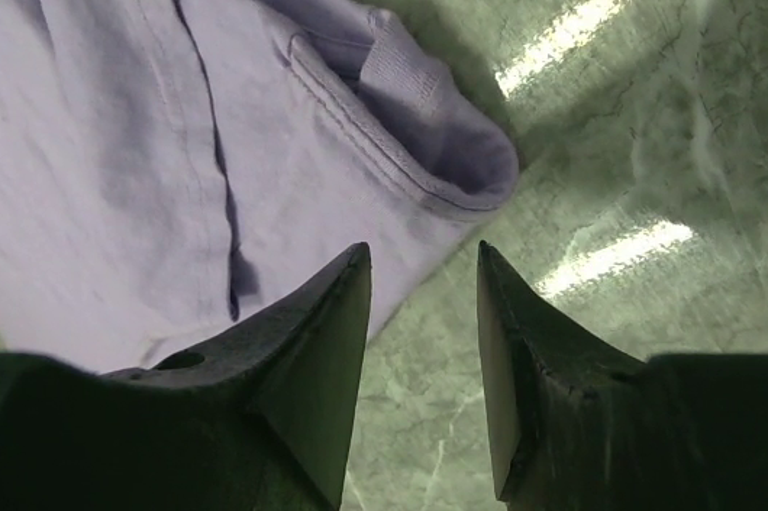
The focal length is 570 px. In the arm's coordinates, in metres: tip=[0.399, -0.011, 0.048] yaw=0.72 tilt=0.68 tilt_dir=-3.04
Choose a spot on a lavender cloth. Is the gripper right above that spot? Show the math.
Lavender cloth: pixel (190, 129)
Where the gripper would land: (455, 231)
Gap right in the picture: about -0.137 m
Gap up in the picture: about -0.004 m
Picture right, in the arm's axes = (cos(yaw), sin(yaw)) = (cos(0.72), sin(0.72)) = (0.752, 0.659)
Picture up, in the arm's axes = (-sin(yaw), cos(yaw)) = (-0.659, 0.752)
Move = gap right * picture right + gap up * picture up = -0.137 * (0.752, 0.659) + (-0.004) * (-0.659, 0.752) = (-0.100, -0.093) m
New position = tip + move = (0.399, -0.011) + (-0.100, -0.093) = (0.299, -0.104) m
Distance to move = sqrt((-0.100)^2 + (-0.093)^2) = 0.137 m
Lined up (within 0.02 m)? 0.137 >= 0.02, so no
